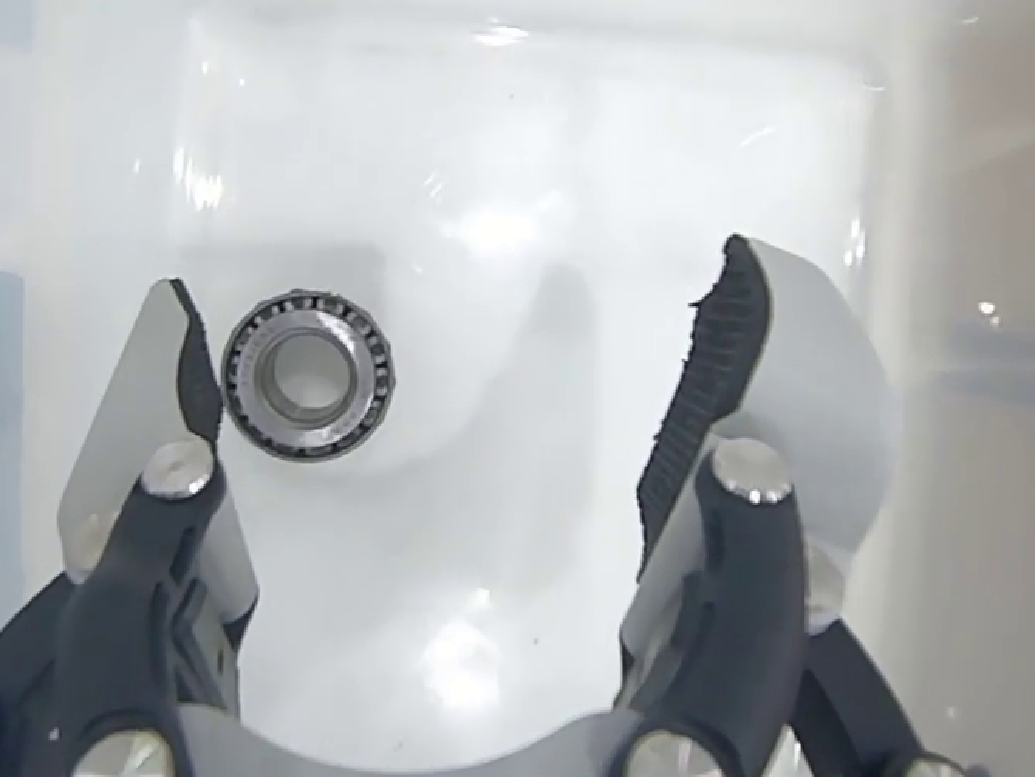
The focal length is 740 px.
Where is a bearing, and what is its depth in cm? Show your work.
Position in the image: (311, 373)
Edge pixels: (307, 293), (307, 462)
Size in the image = 462 - 293 = 169 px
Actual size ≈ 3.9 cm
Depth = focal length · actual size / size in the image = 740 · 3.9 / 169 = 17.1 cm
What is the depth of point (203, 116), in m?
0.176
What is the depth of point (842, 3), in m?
0.168
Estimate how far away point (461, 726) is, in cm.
18.3
